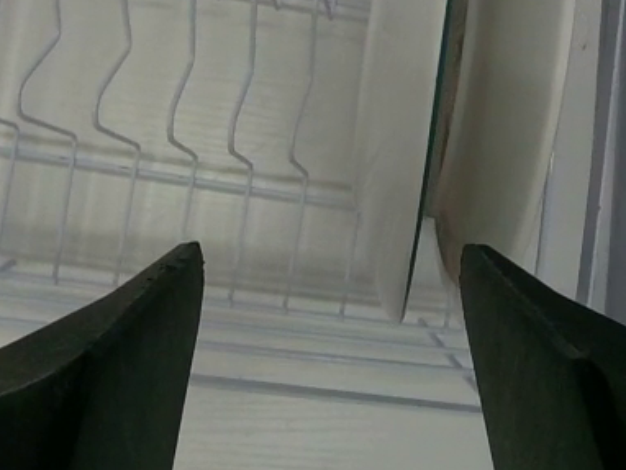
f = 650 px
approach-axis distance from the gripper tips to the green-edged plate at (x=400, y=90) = 0.054 m
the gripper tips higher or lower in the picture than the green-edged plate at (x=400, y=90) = lower
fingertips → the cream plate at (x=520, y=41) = 0.081 m
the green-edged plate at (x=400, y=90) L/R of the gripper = right
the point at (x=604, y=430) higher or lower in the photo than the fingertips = lower
